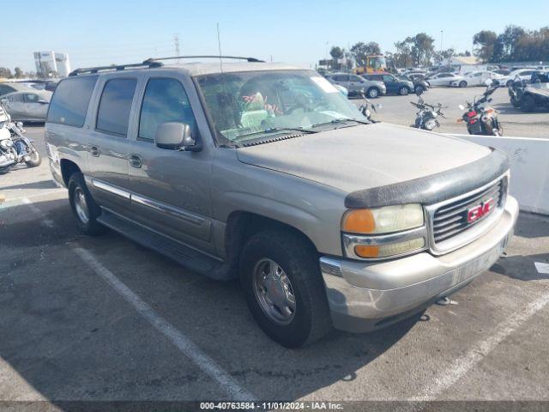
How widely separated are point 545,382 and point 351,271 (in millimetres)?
1458

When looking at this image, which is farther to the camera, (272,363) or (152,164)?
(152,164)

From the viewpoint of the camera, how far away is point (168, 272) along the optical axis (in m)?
4.79

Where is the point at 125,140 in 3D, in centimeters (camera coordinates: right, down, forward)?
(-146, -64, 452)

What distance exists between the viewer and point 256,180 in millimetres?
3152

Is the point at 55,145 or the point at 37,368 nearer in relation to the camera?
the point at 37,368

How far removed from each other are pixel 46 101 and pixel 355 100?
17.6 m

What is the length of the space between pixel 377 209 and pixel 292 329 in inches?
42.9

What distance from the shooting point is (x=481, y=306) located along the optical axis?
3.80 metres

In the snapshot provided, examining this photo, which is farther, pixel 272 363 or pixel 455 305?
pixel 455 305

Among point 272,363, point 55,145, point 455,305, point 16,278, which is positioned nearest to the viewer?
point 272,363

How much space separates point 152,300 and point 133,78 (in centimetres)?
216

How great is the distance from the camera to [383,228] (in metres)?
2.68

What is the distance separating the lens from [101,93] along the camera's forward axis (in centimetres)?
509

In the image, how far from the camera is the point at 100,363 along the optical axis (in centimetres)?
329

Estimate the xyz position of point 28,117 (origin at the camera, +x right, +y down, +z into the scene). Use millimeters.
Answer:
(-10507, -3796, 19766)

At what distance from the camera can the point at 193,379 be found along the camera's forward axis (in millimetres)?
3062

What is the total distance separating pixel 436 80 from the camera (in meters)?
42.3

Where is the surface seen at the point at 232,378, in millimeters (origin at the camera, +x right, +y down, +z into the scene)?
(-275, 1139, 3061)

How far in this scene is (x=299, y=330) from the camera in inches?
123

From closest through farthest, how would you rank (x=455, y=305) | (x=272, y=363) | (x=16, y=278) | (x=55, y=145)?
(x=272, y=363) < (x=455, y=305) < (x=16, y=278) < (x=55, y=145)

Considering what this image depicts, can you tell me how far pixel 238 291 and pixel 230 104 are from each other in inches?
67.3

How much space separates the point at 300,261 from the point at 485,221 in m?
1.39
